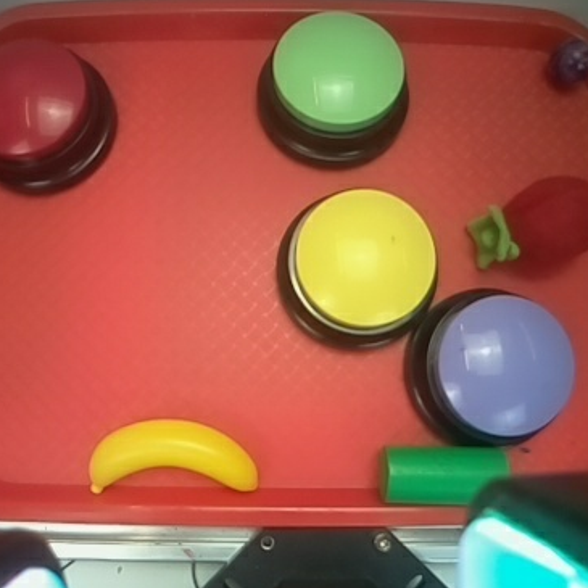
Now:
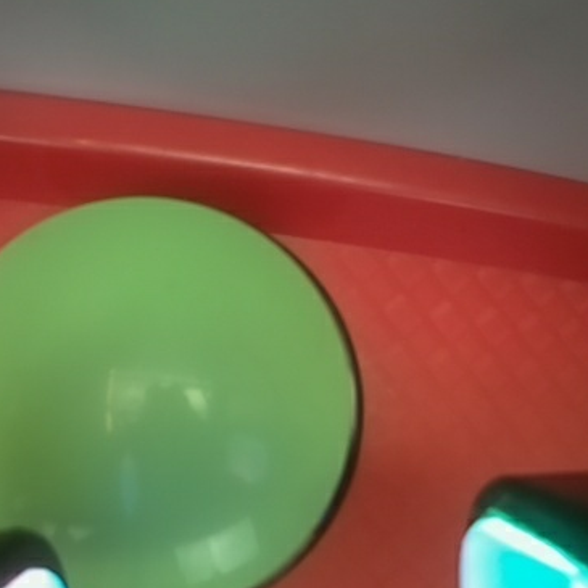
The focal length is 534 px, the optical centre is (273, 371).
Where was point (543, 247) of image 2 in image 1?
[468, 31]
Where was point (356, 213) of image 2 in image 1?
[394, 26]
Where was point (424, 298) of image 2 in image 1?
[425, 58]
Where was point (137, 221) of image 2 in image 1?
[327, 19]
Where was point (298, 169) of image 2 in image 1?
[371, 11]
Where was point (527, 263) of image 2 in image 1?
[465, 40]
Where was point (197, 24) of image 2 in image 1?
out of view
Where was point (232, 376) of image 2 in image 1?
[364, 56]
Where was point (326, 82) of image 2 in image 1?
out of view
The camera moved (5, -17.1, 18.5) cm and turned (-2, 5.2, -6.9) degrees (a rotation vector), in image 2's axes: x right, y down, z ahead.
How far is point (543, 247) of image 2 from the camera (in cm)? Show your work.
Match in image 1: (468, 31)
Lens distortion: too large to triangulate
Estimated depth ≈ 12.2 cm
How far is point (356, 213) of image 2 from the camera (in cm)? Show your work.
Match in image 1: (394, 26)
Lens distortion: too large to triangulate
Estimated depth ≈ 11.7 cm
